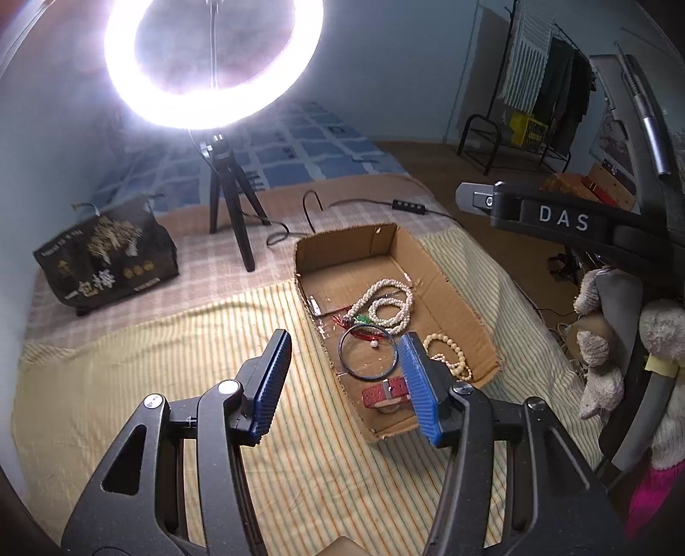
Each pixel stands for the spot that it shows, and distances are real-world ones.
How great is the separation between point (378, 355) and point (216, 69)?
0.393 metres

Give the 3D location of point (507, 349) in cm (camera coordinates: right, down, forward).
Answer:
(24.1, 11.7, 32.1)

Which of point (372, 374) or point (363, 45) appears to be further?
point (363, 45)

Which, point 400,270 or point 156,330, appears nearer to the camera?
point 156,330

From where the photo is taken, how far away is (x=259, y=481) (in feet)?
0.633

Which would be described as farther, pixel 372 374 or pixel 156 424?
pixel 372 374

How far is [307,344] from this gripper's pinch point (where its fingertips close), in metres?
0.191

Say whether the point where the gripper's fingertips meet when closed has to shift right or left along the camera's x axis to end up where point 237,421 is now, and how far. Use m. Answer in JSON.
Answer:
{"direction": "left", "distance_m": 0.032}

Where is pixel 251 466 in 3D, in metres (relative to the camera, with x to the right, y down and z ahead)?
(-0.094, 0.201, 0.203)

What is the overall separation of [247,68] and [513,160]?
2.535 meters

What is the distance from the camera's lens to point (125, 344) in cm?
26.2

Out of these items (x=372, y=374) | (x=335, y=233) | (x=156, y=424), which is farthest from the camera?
(x=335, y=233)

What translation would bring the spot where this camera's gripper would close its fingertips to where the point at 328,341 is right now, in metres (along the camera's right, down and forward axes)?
(-0.017, 0.051, 0.180)

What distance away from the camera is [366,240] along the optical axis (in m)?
0.388

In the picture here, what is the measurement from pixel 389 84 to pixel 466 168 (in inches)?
30.72

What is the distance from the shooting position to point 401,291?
0.369 m

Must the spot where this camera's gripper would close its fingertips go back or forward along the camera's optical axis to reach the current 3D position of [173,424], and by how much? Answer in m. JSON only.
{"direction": "back", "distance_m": 0.070}

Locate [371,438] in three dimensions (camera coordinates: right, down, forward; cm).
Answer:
(2.6, 15.4, 20.6)

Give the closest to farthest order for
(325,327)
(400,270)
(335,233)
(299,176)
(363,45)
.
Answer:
(325,327), (335,233), (400,270), (299,176), (363,45)

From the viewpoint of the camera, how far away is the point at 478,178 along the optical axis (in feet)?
4.933

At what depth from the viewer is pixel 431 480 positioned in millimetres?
203

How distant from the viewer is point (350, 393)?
26.6 cm

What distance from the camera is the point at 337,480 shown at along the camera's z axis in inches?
8.02

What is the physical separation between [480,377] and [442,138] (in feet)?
6.984

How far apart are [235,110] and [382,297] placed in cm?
31.1

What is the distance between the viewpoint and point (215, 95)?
232 mm

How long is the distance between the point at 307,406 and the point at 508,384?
0.265 meters
